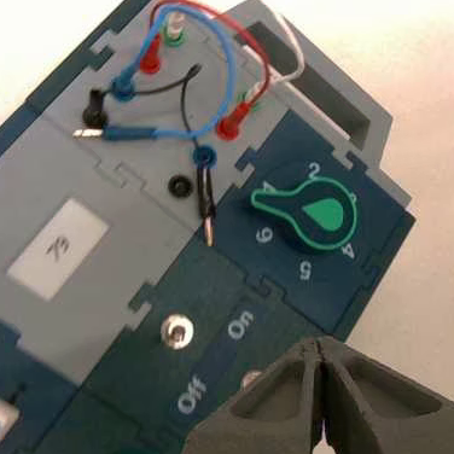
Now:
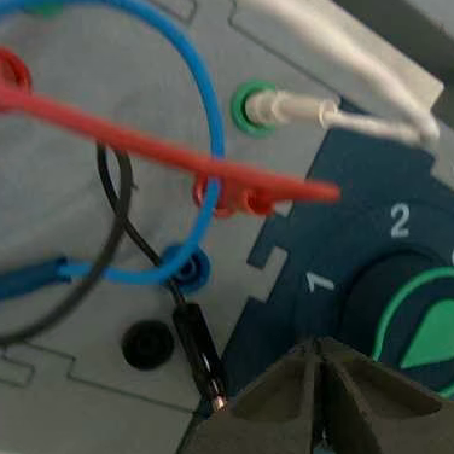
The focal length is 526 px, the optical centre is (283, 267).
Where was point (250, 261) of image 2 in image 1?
[236, 165]
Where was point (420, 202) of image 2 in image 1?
[325, 166]
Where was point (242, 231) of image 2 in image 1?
[234, 150]
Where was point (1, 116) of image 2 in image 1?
[145, 75]
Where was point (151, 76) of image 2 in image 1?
[207, 77]
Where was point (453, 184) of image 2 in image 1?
[343, 162]
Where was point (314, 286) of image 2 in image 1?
[266, 189]
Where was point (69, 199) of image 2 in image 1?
[162, 113]
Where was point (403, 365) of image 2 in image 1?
[306, 221]
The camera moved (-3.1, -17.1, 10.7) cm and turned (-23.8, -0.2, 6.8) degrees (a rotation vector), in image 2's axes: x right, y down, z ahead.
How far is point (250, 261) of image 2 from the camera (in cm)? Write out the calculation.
In image 1: (236, 165)
Lens distortion: small
With the camera's turn undone = (236, 165) rotated by (23.8, 0.2, -6.8) degrees = (200, -89)
Disparity in y = -89 − 261 = -350 px
Pixels from centre = -89 − 267 = -356 px
Depth = (focal length × move down − pixels from centre × move ahead) ÷ disparity = (526 × (-17.1) − (-356) × 10.7) ÷ (-350) = (-8994.6 − (-3809.2)) ÷ (-350) = -5185.4 ÷ (-350) = 14.8 cm
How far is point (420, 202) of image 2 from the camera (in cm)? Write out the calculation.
In image 1: (325, 166)
Lens distortion: small
With the camera's turn undone = (325, 166) rotated by (23.8, 0.2, -6.8) degrees = (306, -102)
Disparity in y = -102 − 202 = -304 px
Pixels from centre = -102 − 267 = -369 px
Depth = (focal length × move down − pixels from centre × move ahead) ÷ disparity = (526 × (-17.1) − (-369) × 10.7) ÷ (-304) = (-8994.6 − (-3948.3)) ÷ (-304) = -5046.3 ÷ (-304) = 16.6 cm
